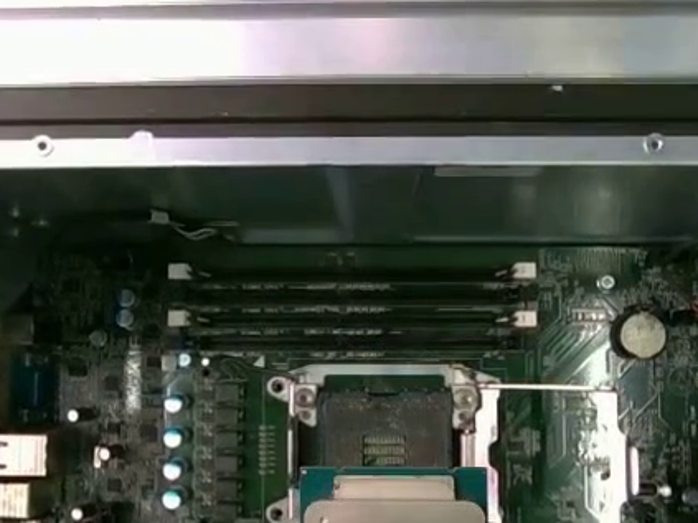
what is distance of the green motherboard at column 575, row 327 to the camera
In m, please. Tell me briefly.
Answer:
Looks like 0.288 meters.
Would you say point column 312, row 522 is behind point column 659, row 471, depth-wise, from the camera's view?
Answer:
Nope.
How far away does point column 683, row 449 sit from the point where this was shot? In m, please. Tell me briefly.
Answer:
0.279 meters or so.
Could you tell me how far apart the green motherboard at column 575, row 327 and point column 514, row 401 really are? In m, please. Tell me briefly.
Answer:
They're about 0.043 meters apart.
